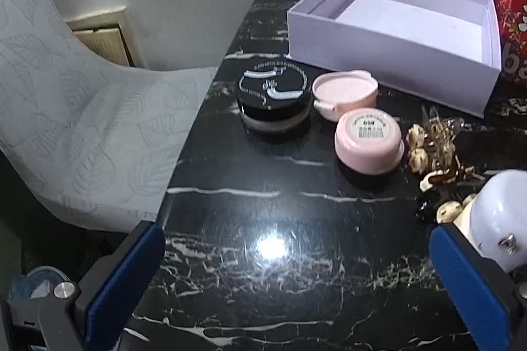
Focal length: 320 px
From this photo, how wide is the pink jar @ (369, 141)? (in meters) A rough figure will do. 0.05 meters
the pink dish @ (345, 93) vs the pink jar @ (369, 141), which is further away the pink dish
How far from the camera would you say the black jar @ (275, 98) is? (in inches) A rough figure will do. 10 inches
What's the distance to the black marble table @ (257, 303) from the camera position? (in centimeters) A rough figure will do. 17 centimeters
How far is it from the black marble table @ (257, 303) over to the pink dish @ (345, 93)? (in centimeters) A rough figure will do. 19 centimeters
